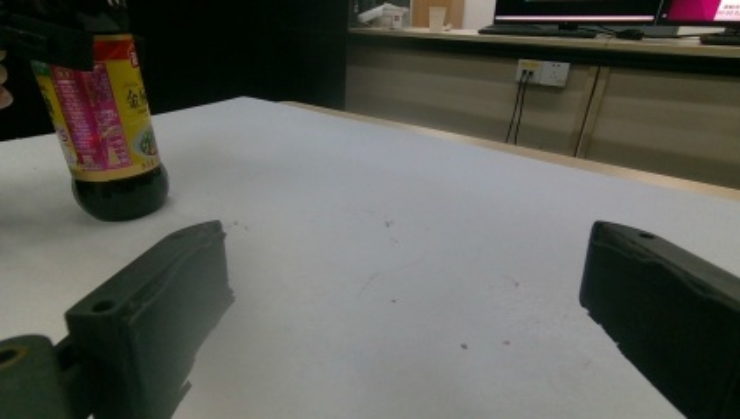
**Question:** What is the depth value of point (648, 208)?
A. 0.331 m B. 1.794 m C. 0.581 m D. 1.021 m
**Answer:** A.

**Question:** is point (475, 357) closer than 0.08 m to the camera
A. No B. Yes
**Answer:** A.

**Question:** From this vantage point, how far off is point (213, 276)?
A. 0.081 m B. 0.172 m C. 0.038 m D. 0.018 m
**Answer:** A.

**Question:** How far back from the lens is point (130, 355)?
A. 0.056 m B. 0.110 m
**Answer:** A.

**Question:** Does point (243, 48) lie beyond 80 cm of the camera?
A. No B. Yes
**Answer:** B.

